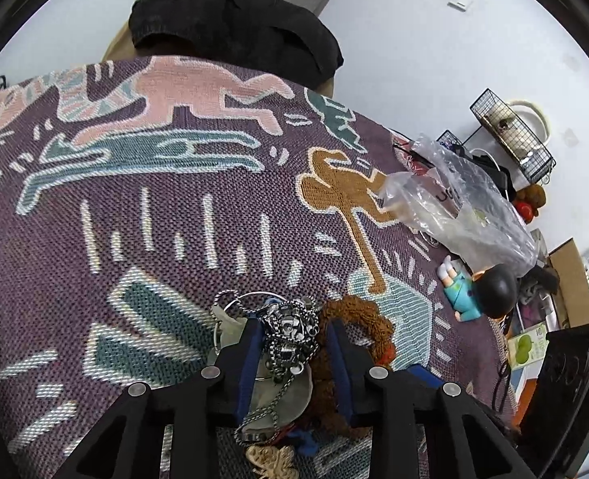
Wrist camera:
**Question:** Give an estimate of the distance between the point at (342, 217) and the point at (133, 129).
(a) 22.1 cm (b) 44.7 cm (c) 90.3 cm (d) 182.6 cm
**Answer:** a

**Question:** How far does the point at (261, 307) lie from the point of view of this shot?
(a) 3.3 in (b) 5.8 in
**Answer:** b

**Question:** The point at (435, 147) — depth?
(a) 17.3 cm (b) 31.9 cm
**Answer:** b

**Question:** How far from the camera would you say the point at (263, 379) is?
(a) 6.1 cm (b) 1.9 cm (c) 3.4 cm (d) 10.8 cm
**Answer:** d

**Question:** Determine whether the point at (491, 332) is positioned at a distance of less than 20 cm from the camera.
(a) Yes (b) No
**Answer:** b

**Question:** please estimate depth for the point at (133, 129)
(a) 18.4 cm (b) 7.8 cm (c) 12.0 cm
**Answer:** a

